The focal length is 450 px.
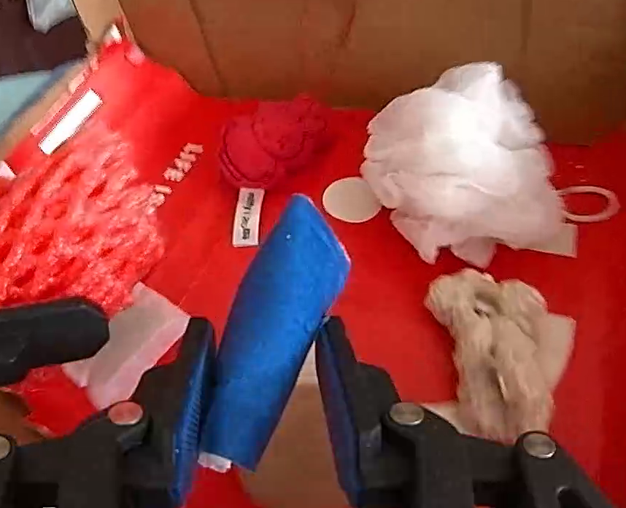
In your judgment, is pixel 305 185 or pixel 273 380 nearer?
pixel 273 380

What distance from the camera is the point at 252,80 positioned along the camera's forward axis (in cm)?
29.5

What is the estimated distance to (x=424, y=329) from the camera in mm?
187

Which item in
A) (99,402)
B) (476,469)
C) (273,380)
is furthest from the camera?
(99,402)

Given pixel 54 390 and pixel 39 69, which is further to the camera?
pixel 39 69

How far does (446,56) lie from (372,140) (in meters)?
0.080

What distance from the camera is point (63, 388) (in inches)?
7.25

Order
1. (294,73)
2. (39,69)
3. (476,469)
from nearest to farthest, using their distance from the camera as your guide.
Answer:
(476,469) → (294,73) → (39,69)

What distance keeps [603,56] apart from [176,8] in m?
0.270

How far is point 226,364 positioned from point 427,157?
117 mm

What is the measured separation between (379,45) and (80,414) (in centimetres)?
25.1

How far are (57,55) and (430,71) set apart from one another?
1.284 metres

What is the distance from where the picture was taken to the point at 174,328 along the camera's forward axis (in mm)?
197

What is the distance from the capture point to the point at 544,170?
0.590 ft

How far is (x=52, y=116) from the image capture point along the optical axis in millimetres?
254

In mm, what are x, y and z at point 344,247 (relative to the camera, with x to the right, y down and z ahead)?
(15, -3, 219)

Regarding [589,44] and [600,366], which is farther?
[589,44]

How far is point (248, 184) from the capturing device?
9.36 inches

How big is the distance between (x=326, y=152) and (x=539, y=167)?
12.7 centimetres

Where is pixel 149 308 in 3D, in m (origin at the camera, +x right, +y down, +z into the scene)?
(-0.078, 0.027, 0.204)

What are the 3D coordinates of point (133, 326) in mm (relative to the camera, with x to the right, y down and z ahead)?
(-84, 36, 198)

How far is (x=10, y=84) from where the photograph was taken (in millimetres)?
475

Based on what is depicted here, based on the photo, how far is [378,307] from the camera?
197 millimetres
